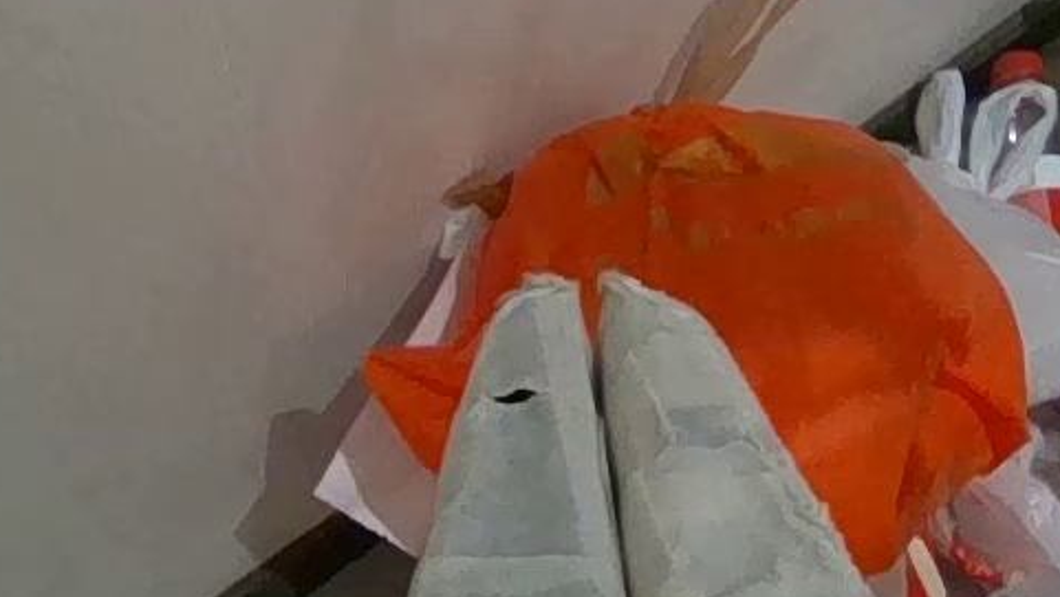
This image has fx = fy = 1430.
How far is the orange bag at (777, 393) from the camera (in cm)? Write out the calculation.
True size ≈ 20.0 cm
Edges: (558, 140), (904, 540)
Apparent size = √((904 - 558)² + (540 - 140)²) = 529 px
Distance = focal length × true size / apparent size = 1430 × 20.0 / 529 = 54.1 cm
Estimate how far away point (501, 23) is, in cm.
53.0
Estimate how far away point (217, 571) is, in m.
0.72
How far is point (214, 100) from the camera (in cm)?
45.5
